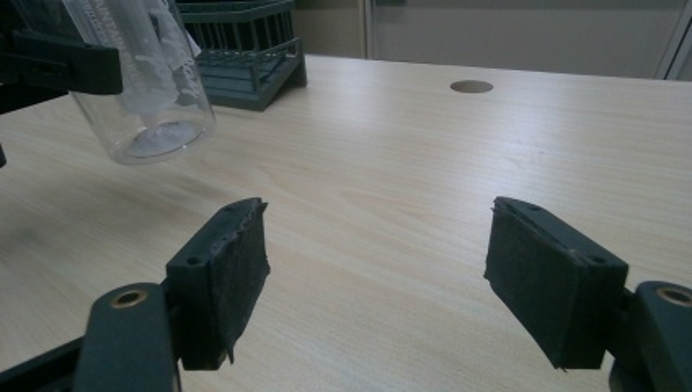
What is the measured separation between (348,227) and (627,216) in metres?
0.17

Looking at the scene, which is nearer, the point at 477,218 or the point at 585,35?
the point at 477,218

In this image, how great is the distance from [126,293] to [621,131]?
0.39 meters

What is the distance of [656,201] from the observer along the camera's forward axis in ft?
0.76

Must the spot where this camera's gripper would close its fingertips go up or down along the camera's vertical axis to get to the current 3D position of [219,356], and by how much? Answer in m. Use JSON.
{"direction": "down", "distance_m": 0.026}

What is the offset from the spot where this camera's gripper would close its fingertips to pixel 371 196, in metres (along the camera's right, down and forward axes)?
(0.010, -0.006, 0.144)

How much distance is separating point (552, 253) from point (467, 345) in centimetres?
10.1

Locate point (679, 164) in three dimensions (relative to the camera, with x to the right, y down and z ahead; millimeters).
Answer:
(250, -24, 264)

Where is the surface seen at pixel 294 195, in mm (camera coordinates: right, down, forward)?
(-38, 0, 265)

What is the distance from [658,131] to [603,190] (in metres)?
0.13

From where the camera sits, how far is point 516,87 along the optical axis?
42.1cm

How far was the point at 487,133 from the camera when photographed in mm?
327

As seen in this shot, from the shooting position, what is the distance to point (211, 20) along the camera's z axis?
386 mm

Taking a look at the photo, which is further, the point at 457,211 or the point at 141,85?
the point at 457,211

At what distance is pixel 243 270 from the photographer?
82 millimetres

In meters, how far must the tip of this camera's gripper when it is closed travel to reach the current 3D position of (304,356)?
0.08

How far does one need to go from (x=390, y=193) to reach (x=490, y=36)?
5.026ft

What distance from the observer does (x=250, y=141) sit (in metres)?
0.35

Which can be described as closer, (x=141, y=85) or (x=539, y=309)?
(x=539, y=309)

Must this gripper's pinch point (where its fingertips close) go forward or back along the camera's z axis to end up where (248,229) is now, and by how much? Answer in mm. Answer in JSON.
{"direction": "back", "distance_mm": 27}

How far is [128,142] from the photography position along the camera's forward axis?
205 mm

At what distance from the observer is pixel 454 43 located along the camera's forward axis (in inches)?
62.52

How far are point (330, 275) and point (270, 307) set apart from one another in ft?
0.12

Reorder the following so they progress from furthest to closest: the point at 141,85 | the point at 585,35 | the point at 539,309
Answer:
the point at 585,35 > the point at 141,85 > the point at 539,309

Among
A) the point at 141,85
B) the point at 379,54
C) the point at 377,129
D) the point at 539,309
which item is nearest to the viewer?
the point at 539,309

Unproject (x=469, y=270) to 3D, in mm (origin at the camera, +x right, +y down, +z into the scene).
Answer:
(68, 41, 193)

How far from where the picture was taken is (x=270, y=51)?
40.9 cm
